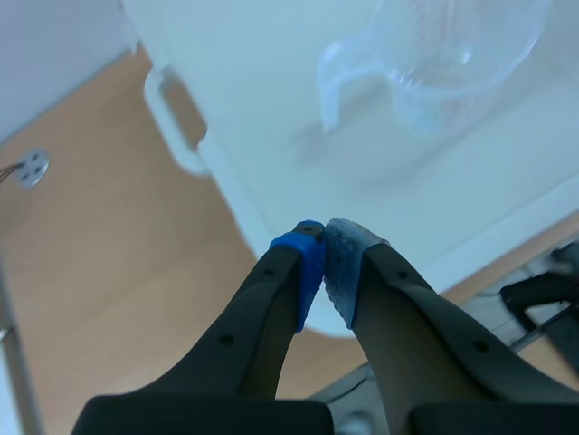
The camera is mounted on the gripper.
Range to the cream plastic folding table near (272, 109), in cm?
33

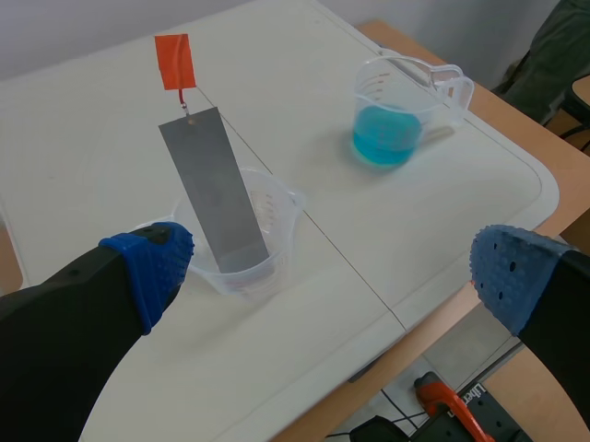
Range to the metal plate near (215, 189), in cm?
28

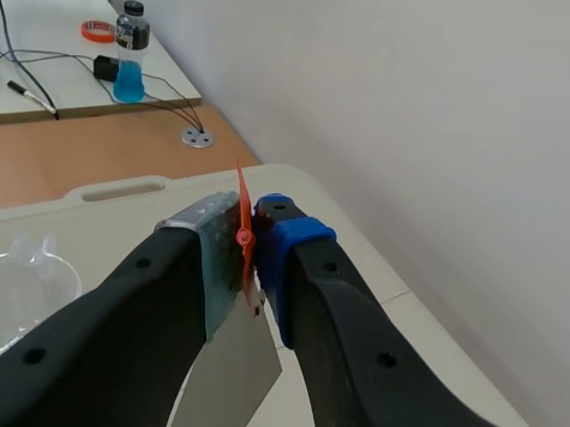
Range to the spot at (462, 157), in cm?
65

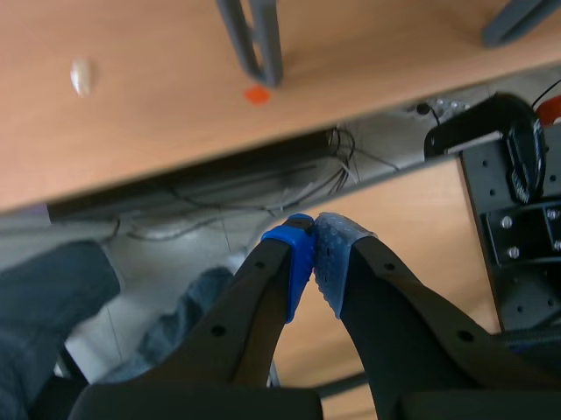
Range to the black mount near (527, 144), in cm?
32

